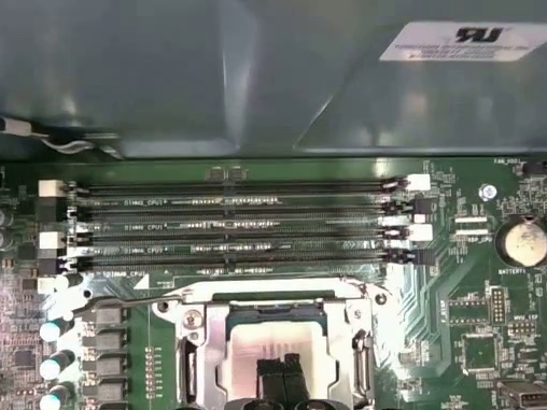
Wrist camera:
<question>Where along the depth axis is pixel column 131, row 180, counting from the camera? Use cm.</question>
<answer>Approximately 18 centimetres.</answer>
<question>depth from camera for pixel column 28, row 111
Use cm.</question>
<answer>Approximately 13 centimetres.</answer>
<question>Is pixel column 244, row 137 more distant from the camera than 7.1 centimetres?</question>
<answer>Yep.</answer>
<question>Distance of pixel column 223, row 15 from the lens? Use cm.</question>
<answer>Approximately 7 centimetres.</answer>
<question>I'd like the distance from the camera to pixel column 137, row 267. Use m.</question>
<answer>Approximately 0.18 metres.</answer>
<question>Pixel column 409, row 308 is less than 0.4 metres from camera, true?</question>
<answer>Yep.</answer>
